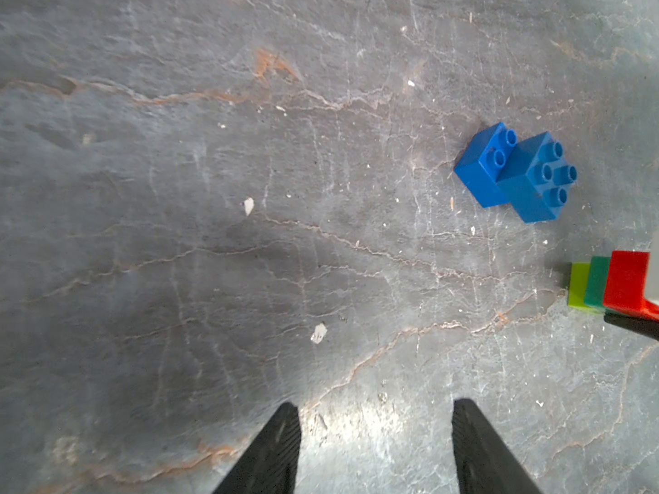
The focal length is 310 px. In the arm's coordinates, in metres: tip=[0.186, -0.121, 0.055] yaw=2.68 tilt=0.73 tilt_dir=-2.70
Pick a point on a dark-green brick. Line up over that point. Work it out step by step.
Dark-green brick: at (598, 282)
Going straight down, the gripper lands at: (321, 377)
Gap right in the image ≈ 0.182 m
Gap up in the image ≈ 0.037 m
Image right, in the arm's axes = (cos(yaw), sin(yaw)) = (cos(2.68), sin(2.68)) = (-0.895, 0.445)
Image up, in the arm's axes = (-sin(yaw), cos(yaw)) = (-0.445, -0.895)
Move = gap right × image right + gap up × image up = 0.182 × (-0.895, 0.445) + 0.037 × (-0.445, -0.895) = (-0.179, 0.048) m
Goal = tip + move = (0.186, -0.121) + (-0.179, 0.048) = (0.007, -0.073) m
Length of the move = √((-0.179)² + 0.048²) = 0.185 m
Lined up before moving (within 0.02 m)? 0.185 ≥ 0.02, so no
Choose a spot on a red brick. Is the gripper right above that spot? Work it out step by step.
Red brick: at (626, 279)
Going straight down, the gripper lands at: (321, 377)
Gap right in the image ≈ 0.168 m
Gap up in the image ≈ 0.039 m
Image right, in the arm's axes = (cos(yaw), sin(yaw)) = (cos(2.68), sin(2.68)) = (-0.895, 0.445)
Image up, in the arm's axes = (-sin(yaw), cos(yaw)) = (-0.445, -0.895)
Move = gap right × image right + gap up × image up = 0.168 × (-0.895, 0.445) + 0.039 × (-0.445, -0.895) = (-0.168, 0.040) m
Goal = tip + move = (0.186, -0.121) + (-0.168, 0.040) = (0.018, -0.081) m
Length of the move = √((-0.168)² + 0.040²) = 0.173 m
Lined up (within 0.02 m)? 0.173 ≥ 0.02, so no
